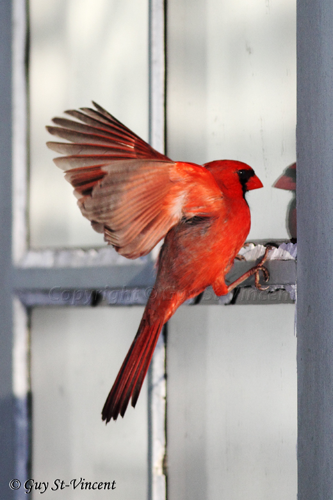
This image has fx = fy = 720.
Operator: Next: overall length of the northern cardinal seen at (154, 215).
[A] 22.5 centimeters
[B] 14.2 centimeters
[C] 8.9 centimeters
[D] 35.7 centimeters
Robot: [A]
